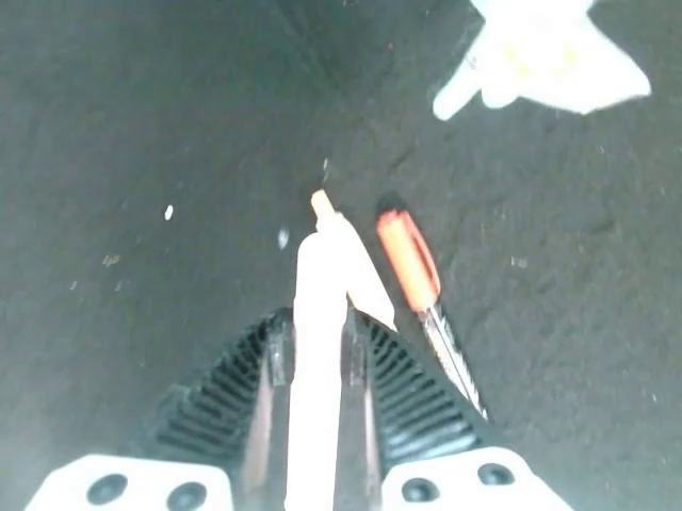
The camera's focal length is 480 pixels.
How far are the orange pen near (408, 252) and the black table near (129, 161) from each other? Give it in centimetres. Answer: Approximately 12.1 centimetres.
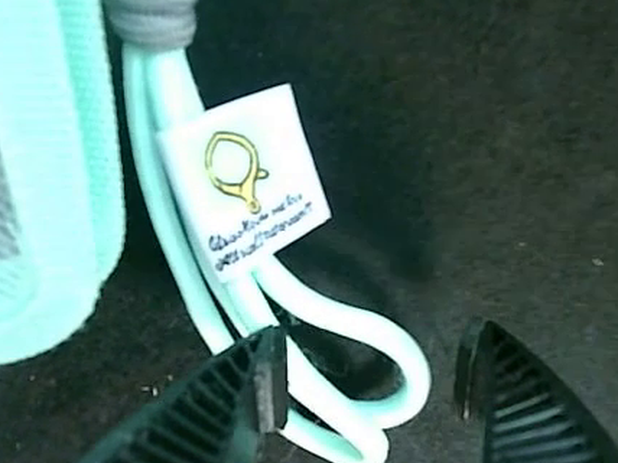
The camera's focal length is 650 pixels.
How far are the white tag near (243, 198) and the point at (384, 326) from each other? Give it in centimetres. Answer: Approximately 4.0 centimetres.
